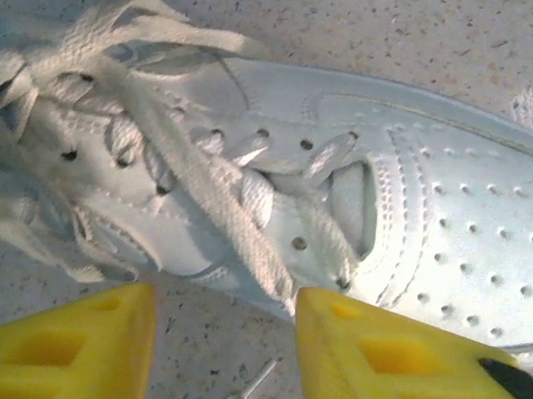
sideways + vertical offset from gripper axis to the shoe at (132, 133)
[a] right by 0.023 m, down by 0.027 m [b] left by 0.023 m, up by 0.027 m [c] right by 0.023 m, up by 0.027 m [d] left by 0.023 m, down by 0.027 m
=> b
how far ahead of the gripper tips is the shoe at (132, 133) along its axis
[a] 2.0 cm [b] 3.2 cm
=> b
